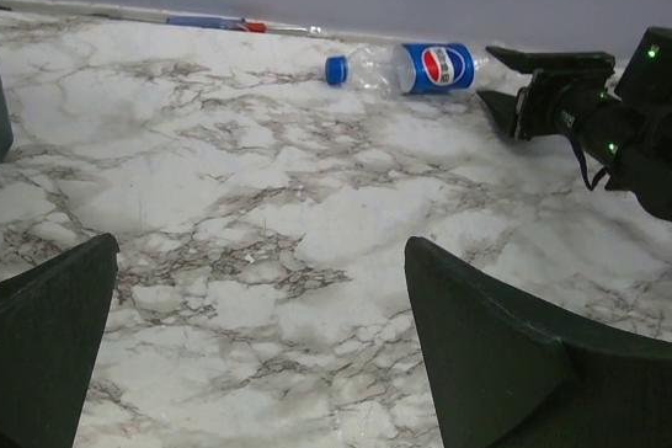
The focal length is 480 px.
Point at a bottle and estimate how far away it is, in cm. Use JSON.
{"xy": [408, 69], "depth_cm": 55.5}
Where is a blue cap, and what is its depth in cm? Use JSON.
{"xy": [336, 69], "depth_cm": 54.8}
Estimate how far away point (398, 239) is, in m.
0.462
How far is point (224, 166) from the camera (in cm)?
46.8
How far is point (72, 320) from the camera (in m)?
0.116
